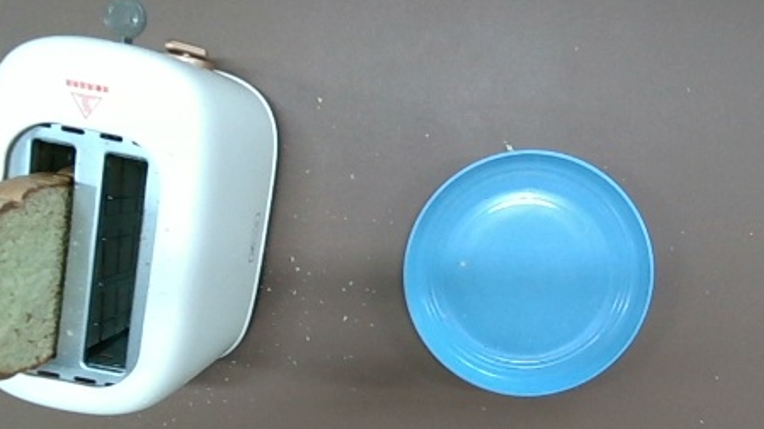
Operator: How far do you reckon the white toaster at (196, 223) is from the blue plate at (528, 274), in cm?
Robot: 26.3 centimetres.
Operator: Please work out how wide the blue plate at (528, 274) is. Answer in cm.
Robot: 19.8 centimetres.
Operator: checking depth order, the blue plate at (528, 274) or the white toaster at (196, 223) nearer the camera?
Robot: The white toaster.
